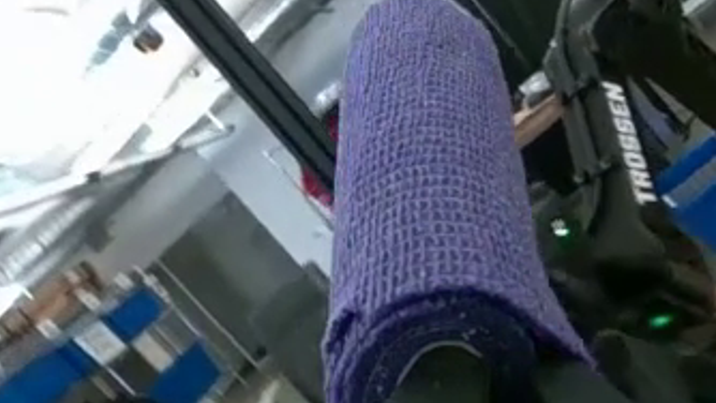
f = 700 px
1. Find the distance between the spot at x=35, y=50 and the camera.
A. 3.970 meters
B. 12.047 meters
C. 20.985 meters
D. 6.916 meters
A
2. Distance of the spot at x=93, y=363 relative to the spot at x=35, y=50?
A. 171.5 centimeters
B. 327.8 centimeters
A
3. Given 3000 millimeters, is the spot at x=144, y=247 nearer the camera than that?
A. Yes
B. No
B
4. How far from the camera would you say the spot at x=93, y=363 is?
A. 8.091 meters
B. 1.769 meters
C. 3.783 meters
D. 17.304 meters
C
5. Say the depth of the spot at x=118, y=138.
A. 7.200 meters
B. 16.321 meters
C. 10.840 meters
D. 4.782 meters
D
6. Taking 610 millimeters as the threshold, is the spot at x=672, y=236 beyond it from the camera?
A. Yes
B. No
B
